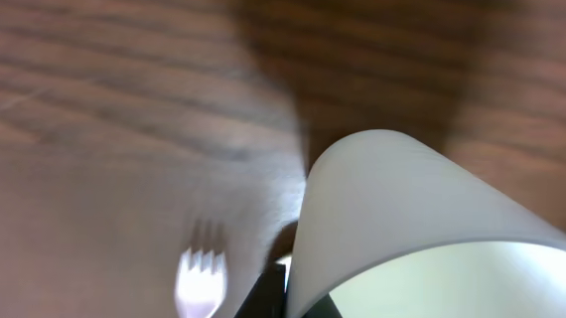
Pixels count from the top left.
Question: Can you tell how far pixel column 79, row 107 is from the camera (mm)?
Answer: 139 millimetres.

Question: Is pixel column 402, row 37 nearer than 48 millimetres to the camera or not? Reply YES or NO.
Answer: NO.

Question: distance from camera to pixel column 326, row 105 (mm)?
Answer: 132 millimetres.

